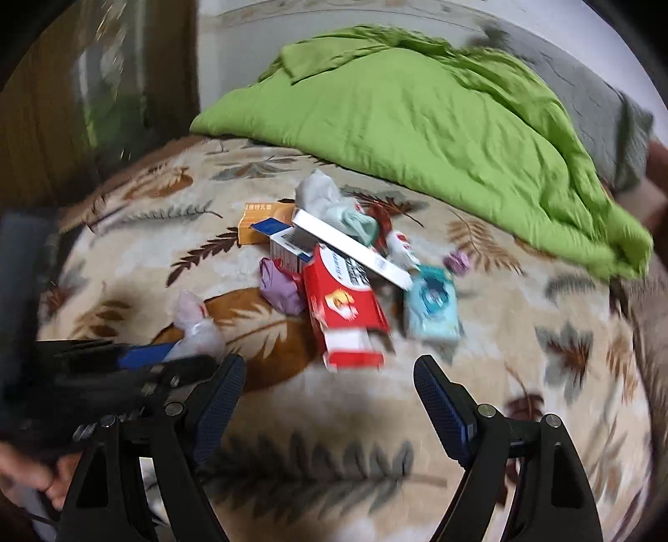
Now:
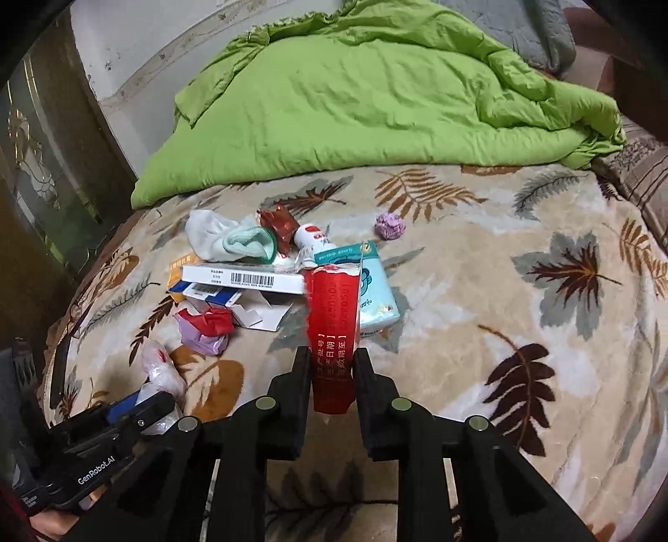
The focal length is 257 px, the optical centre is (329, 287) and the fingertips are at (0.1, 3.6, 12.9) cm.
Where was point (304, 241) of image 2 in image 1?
[396, 245]
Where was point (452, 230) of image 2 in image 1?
[503, 288]
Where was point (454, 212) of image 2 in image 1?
[507, 275]
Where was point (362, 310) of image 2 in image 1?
[436, 323]
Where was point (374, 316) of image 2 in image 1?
[447, 332]
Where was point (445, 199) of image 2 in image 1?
[501, 260]
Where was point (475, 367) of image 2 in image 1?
[499, 393]
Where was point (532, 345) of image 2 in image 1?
[535, 392]
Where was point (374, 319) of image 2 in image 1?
[446, 334]
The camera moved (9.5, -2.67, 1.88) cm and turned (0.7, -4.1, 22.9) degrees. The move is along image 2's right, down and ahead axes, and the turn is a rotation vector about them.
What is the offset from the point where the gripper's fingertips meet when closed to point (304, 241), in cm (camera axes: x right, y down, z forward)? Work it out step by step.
In image 1: (396, 245)
Lens distortion: small
With the camera's turn undone = (396, 245) rotated by (-0.7, 4.1, -22.9) degrees = (394, 221)
Shift in x = 394 - 304 = 90 px
Pixels from centre = 394 - 329 = 65 px
Depth = (focal length × move right - pixels from centre × move ahead) / shift = (257 × 9.5 - 65 × 1.88) / 90 = (2441.5 - 122.2) / 90 = 2319.3 / 90 = 25.8 cm
Right of the camera ≈ -2.6 cm
Down from the camera ≈ -4.8 cm
Offset = (right, down, depth) - fingertips = (-2.6, -4.8, 25.8) - (0.1, 3.6, 12.9) = (-2.7, -8.4, 12.9) cm
Is that point where the fingertips would close? no
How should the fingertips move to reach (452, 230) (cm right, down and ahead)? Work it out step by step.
In image 1: (503, 288)
Lens distortion: too large to triangulate
Depth by eye ≈ 23.6 cm
Right of the camera ≈ 12.5 cm
Down from the camera ≈ -5.8 cm
Offset = (right, down, depth) - fingertips = (12.5, -5.8, 23.6) - (0.1, 3.6, 12.9) = (12.4, -9.4, 10.7) cm
Is that point where the fingertips would close? no
